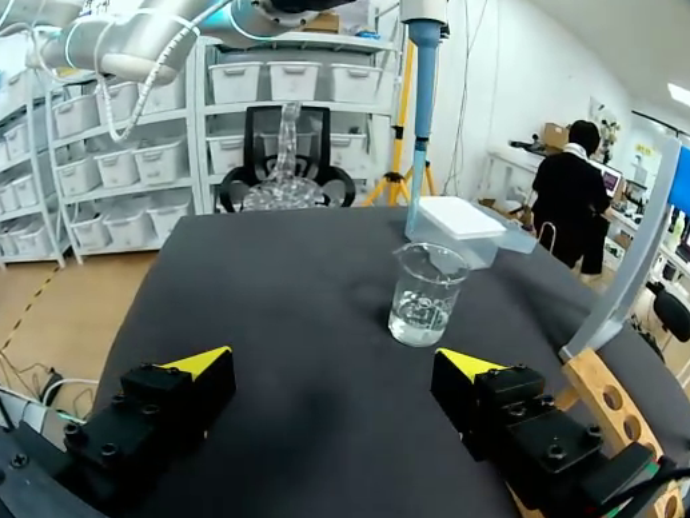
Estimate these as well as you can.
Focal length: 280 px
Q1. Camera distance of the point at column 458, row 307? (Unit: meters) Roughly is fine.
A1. 0.31m

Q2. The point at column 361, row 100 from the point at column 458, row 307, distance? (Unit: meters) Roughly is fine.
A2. 1.52m

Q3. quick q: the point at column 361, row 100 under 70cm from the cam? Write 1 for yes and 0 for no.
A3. 0

